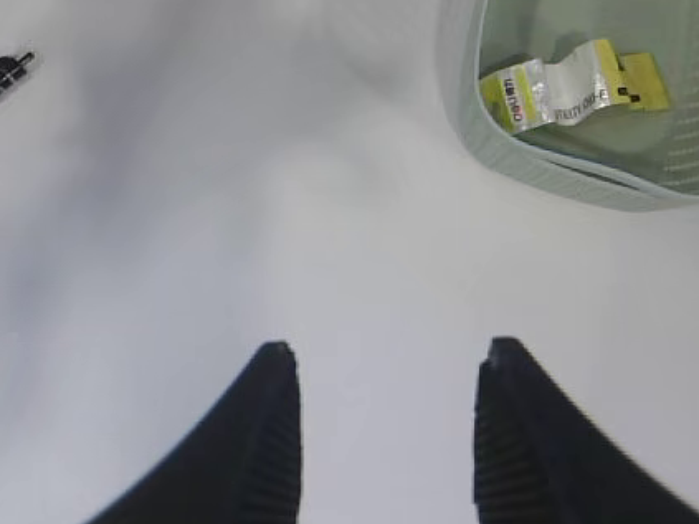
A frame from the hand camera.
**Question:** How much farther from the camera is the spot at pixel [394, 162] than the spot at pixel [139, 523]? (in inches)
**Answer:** 15.3

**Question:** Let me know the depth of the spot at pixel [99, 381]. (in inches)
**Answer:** 17.3

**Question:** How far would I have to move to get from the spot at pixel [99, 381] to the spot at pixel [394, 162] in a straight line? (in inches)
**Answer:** 7.8

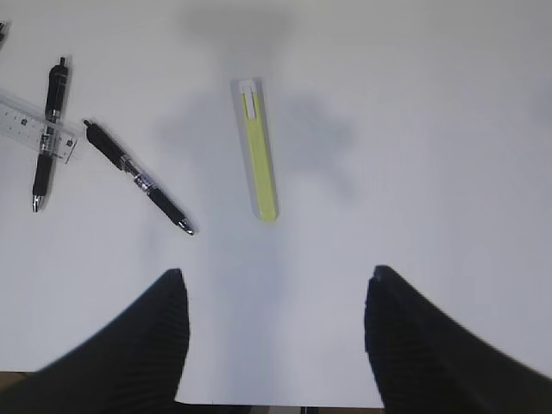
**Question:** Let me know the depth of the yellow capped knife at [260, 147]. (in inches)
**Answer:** 14.8

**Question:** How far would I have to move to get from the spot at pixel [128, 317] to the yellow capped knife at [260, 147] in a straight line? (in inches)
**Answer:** 11.5

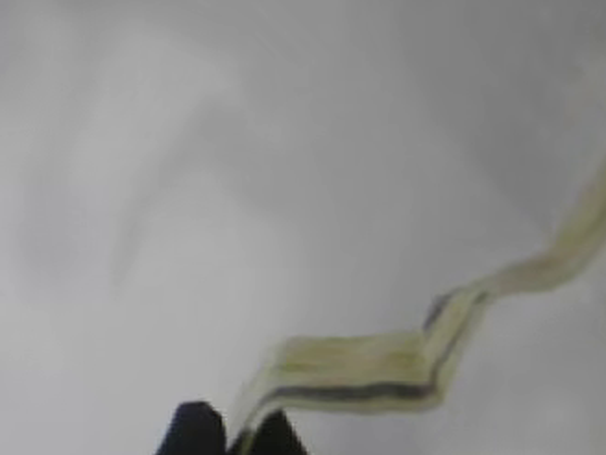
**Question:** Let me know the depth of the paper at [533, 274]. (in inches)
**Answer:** 9.1

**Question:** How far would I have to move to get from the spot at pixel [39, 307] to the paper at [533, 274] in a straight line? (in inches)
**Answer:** 5.1

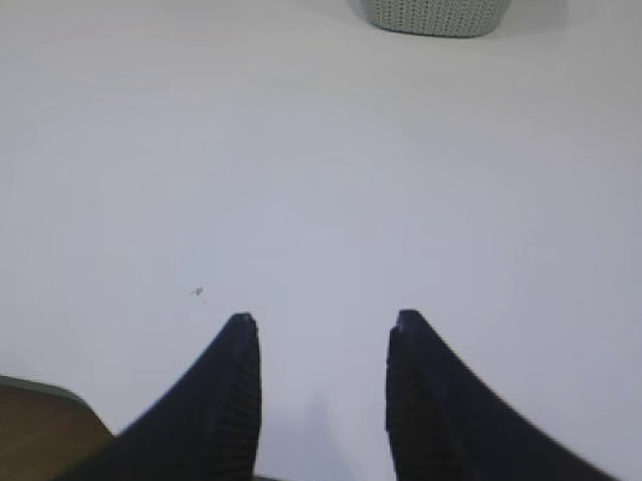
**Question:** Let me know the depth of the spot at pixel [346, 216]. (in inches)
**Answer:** 16.0

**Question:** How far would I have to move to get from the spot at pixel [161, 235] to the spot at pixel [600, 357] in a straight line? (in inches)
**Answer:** 11.1

